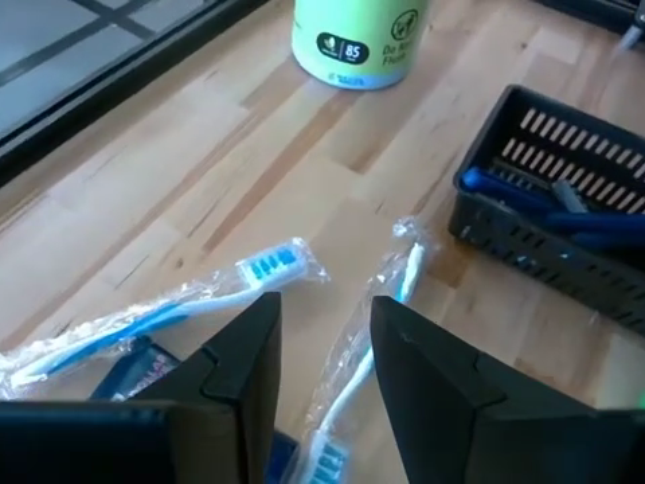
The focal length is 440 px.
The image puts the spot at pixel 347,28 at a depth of 0.32 m.
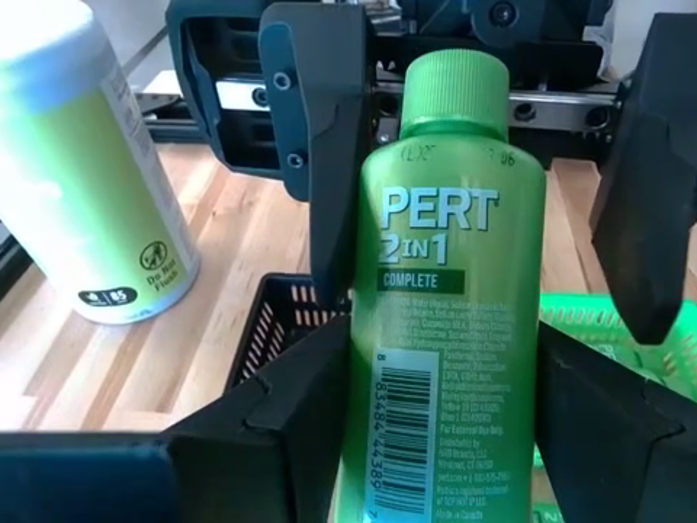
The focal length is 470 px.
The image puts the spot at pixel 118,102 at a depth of 0.31 m.
